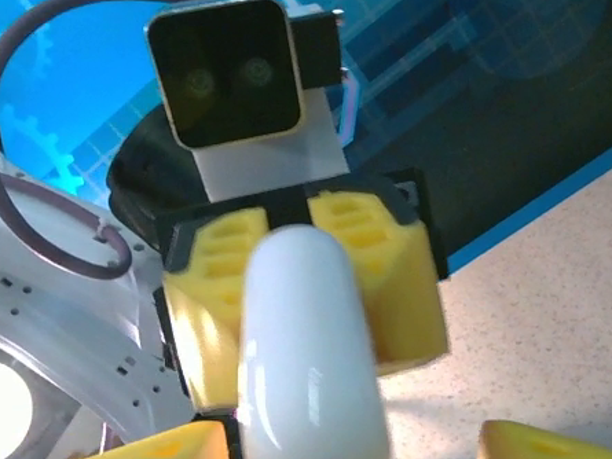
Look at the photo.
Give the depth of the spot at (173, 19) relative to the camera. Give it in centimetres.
15.8 cm

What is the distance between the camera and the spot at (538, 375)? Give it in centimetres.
42.5 cm

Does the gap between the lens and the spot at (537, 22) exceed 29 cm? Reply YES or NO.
YES

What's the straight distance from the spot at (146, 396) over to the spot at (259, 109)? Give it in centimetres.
31.0 cm

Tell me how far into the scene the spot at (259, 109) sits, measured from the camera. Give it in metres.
0.172 m

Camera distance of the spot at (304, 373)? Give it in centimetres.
8.1 cm

